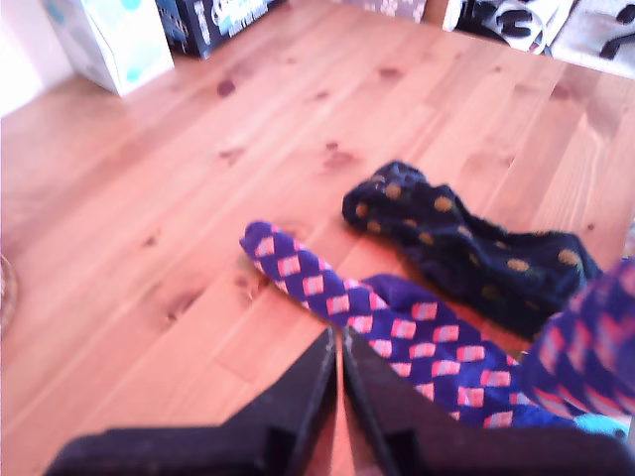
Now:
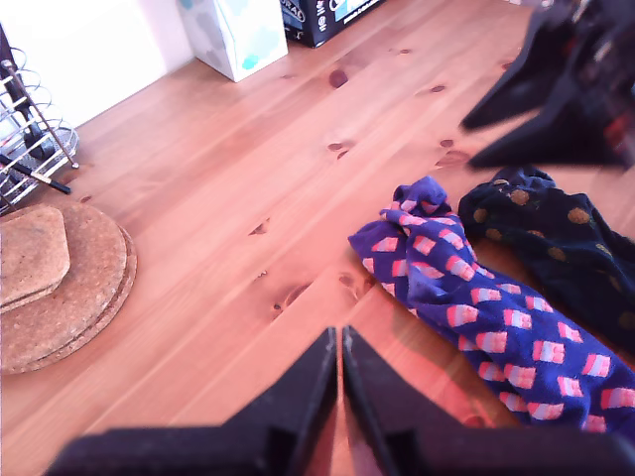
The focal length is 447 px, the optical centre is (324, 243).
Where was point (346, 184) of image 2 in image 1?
[238, 191]
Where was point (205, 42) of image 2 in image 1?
[84, 56]
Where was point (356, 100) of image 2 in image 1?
[245, 109]
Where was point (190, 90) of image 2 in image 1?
[71, 106]
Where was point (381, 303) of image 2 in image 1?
[275, 301]
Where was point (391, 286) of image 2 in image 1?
[283, 284]
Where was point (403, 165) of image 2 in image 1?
[292, 168]
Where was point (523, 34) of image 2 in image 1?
[396, 42]
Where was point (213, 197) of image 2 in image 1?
[100, 213]
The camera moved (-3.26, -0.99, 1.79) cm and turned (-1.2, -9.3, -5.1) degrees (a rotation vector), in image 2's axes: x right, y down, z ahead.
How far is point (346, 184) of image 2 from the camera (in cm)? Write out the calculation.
Match in image 1: (238, 191)
Lens distortion: small
Corrected for the turn = (238, 191) rotated by (1.2, 9.3, 5.1) degrees = (317, 178)
Disparity in x = 317 − 346 = -29 px
Pixels from centre = 317 − 324 = -7 px
Depth = (focal length × move right − pixels from centre × move ahead) ÷ disparity = (447 × (-3.26) − (-7) × 1.79) ÷ (-29) = (-1457.22 − (-12.53)) ÷ (-29) = -1444.69 ÷ (-29) = 49.8 cm
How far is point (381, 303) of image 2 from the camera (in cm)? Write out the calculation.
Match in image 1: (275, 301)
Lens distortion: small
Corrected for the turn = (275, 301) rotated by (1.2, 9.3, 5.1) degrees = (343, 290)
Disparity in x = 343 − 381 = -38 px
Pixels from centre = 343 − 324 = 19 px
Depth = (focal length × move right − pixels from centre × move ahead) ÷ disparity = (447 × (-3.26) − 19 × 1.79) ÷ (-38) = (-1457.22 − 34.01) ÷ (-38) = -1491.23 ÷ (-38) = 39.2 cm
